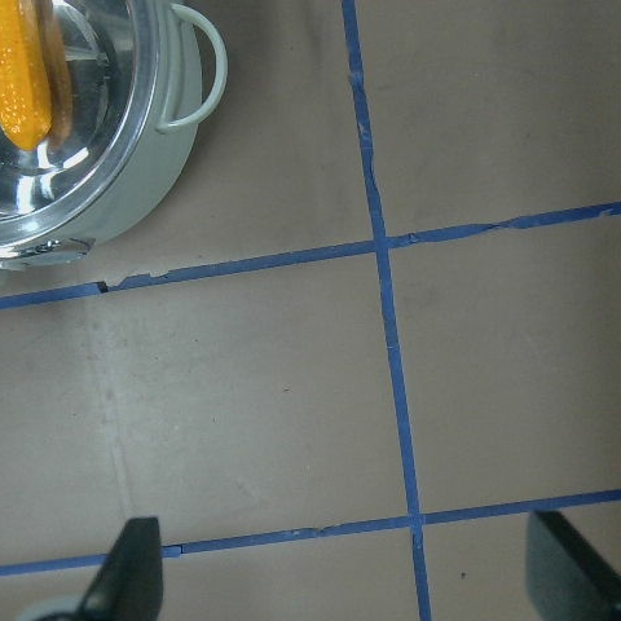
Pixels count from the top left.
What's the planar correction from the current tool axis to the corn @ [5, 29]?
Left: 20.0 centimeters and up: 21.9 centimeters.
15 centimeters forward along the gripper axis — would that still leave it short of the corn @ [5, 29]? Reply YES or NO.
YES.
